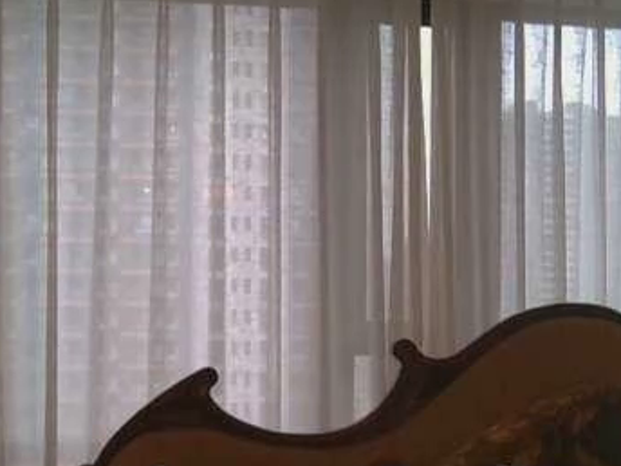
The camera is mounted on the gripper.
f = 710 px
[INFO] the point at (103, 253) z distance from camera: 249.9 centimeters.
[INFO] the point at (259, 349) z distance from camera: 254.1 centimeters.
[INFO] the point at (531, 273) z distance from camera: 275.4 centimeters.
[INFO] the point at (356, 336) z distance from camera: 260.2 centimeters.
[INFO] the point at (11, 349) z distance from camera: 241.4 centimeters.
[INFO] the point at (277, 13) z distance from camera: 269.8 centimeters.
